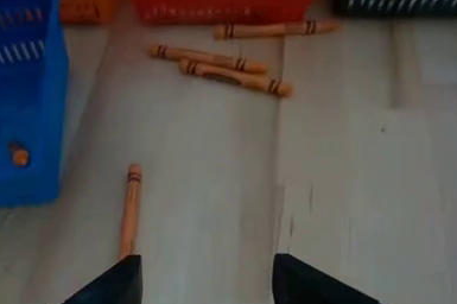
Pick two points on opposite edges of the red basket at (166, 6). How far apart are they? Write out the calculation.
True span ≈ 12.7 cm
Edges: (135, 6), (308, 6)
Span in pixels = 308 - 135 = 173 px
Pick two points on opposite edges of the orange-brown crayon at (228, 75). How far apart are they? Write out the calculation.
True span ≈ 8.3 cm
Edges: (179, 63), (292, 91)
Span in pixels = √((292 - 179)² + (91 - 63)²) = 116 px
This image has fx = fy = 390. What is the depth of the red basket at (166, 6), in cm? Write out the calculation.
Distance = focal length · true span / span in pixels = 390 · 12.7 / 173 = 28.6 cm
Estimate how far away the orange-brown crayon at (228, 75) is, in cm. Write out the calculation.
Distance = focal length · true span / span in pixels = 390 · 8.3 / 116 = 27.9 cm
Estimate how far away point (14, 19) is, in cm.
27.3
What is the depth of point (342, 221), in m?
0.219
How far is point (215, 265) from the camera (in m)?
0.215
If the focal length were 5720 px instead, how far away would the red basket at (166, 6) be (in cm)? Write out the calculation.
Distance = focal length · true span / span in pixels = 5720 · 12.7 / 173 = 419.9 cm
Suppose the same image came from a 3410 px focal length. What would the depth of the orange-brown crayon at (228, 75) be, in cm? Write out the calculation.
Distance = focal length · true span / span in pixels = 3410 · 8.3 / 116 = 244.0 cm
